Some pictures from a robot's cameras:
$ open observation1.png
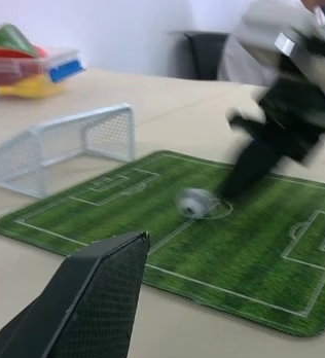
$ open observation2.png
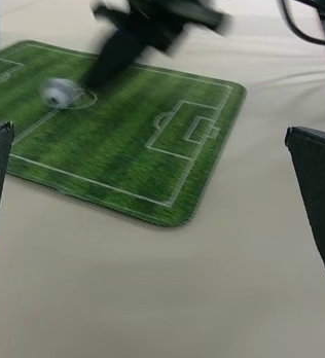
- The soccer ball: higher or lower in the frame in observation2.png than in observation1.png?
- higher
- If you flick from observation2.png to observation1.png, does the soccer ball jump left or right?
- right
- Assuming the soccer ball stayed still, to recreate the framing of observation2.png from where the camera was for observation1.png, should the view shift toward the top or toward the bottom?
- toward the bottom
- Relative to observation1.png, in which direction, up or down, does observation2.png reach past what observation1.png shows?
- down
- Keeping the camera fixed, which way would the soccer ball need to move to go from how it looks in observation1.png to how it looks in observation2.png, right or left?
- left
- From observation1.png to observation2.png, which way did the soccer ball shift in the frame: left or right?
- left
